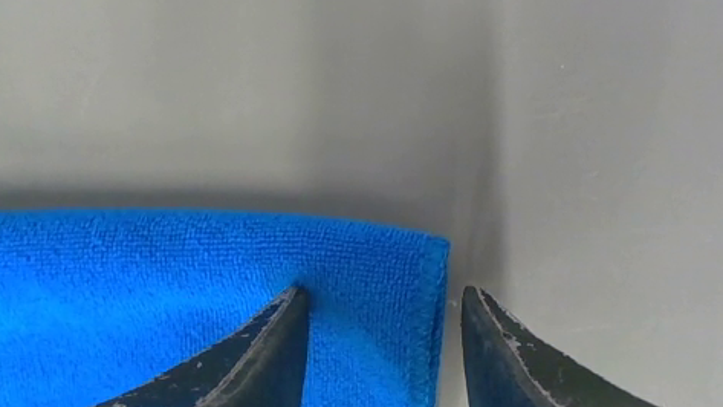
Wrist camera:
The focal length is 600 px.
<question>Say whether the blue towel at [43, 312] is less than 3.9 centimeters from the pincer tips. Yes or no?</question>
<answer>no</answer>
